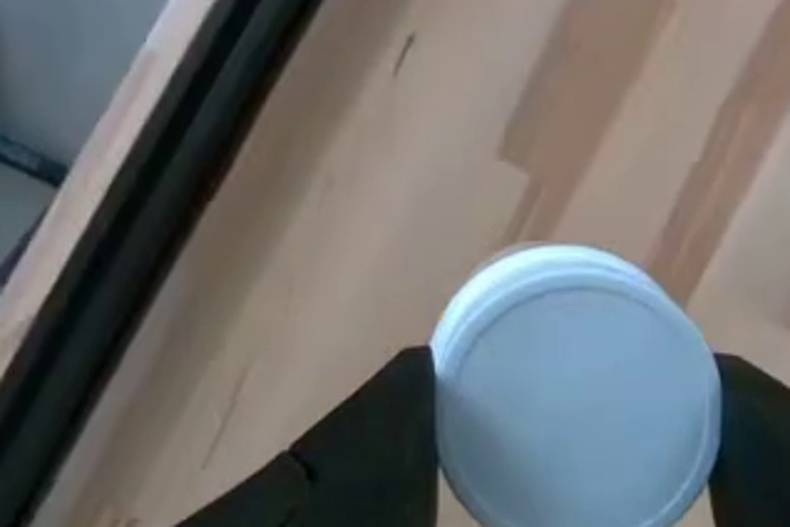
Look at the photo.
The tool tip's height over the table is 12.5 cm.
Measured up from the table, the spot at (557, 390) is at 13.9 cm.
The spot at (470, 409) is 14.0 cm above the table.
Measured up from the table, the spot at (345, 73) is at 0.0 cm.
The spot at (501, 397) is 14.0 cm above the table.
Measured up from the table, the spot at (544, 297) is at 14.0 cm.
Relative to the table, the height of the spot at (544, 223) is 0.0 cm.
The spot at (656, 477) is 13.8 cm above the table.
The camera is 23.6 cm above the table.
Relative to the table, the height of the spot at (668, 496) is 13.8 cm.
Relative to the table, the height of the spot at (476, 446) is 13.9 cm.
